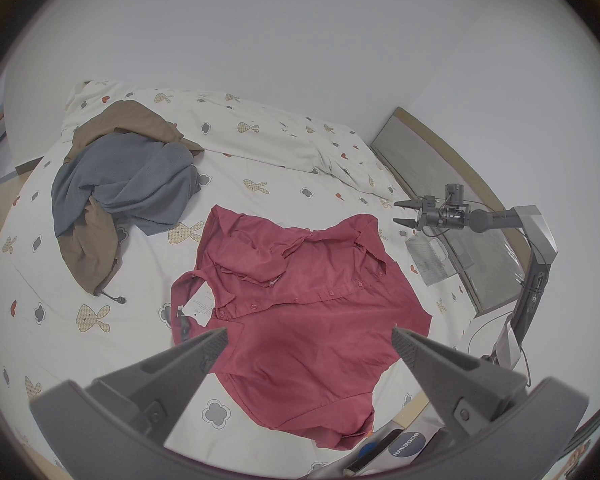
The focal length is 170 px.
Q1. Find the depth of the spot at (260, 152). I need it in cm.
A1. 59.5 centimetres.

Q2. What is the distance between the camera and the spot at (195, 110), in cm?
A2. 53.2 centimetres.

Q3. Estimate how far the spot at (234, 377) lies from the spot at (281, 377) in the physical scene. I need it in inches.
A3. 3.1 inches.

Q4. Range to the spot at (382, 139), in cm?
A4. 120.8 centimetres.

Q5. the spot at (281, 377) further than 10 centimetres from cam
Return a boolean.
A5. True

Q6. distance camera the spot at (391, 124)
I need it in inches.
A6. 43.7 inches.

